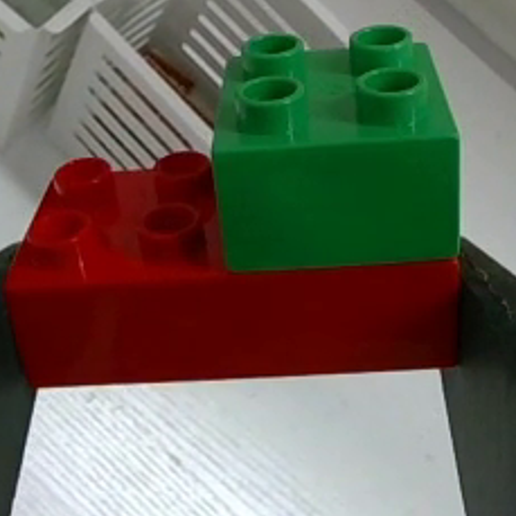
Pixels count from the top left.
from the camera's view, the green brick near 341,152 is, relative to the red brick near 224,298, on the right.
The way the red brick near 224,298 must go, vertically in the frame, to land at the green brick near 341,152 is up.
